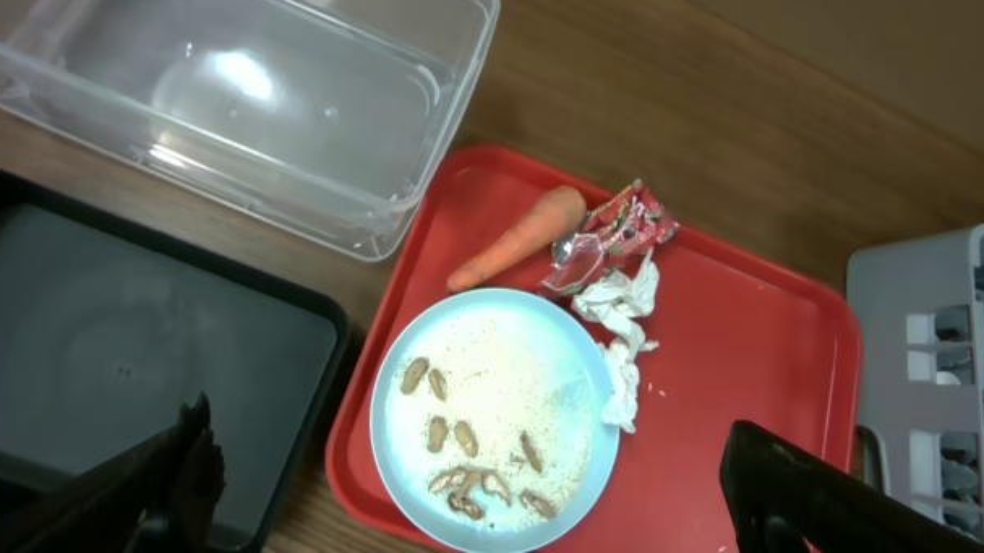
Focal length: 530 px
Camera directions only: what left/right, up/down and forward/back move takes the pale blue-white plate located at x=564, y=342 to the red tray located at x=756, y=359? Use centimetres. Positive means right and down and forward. [17.5, 2.2, 4.7]
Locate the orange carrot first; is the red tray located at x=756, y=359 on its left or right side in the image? right
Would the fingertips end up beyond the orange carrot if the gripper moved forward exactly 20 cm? No
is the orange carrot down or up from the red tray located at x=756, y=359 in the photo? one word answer up
